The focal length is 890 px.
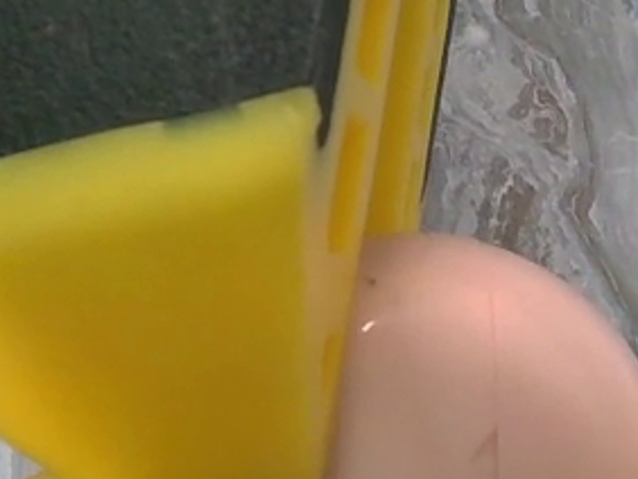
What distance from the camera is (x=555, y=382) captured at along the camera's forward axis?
74 millimetres

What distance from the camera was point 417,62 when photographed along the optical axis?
100mm

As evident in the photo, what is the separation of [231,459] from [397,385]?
1.5 cm

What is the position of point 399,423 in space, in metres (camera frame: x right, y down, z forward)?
(0.007, 0.015, 0.075)

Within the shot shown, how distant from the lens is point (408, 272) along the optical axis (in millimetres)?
77

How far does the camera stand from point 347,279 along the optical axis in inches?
2.75

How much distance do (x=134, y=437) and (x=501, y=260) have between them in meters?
0.034

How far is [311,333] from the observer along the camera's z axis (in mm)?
62

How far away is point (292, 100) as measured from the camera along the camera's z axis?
53 mm

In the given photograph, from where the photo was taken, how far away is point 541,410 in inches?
2.93

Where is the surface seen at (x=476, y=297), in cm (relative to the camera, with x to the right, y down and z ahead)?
(1.4, 0.5, 7.6)

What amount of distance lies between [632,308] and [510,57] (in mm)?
177

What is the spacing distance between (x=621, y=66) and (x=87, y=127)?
2.034 ft

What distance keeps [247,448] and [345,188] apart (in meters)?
0.020

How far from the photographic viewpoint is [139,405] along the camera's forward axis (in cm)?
6.6

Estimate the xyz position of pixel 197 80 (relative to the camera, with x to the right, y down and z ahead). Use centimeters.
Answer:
(-0.7, -1.0, 5.4)

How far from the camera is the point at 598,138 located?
0.574 metres
